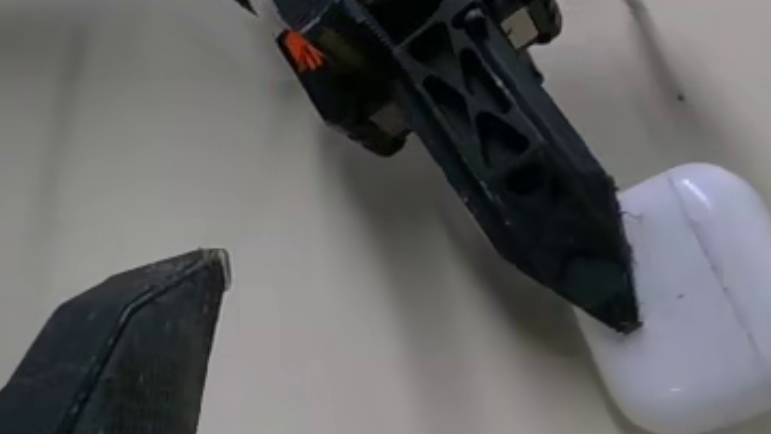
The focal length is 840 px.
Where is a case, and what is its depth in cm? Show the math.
Location: (718, 303)
Edges: (645, 181), (741, 422)
Span in the image = √((741 - 645)² + (422 - 181)²) = 259 px
Actual span ≈ 5.9 cm
Distance = focal length · actual span / span in the image = 840 · 5.9 / 259 = 19.1 cm
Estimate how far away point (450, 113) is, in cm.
18.0
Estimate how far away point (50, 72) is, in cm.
29.7
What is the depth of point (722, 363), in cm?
17.8
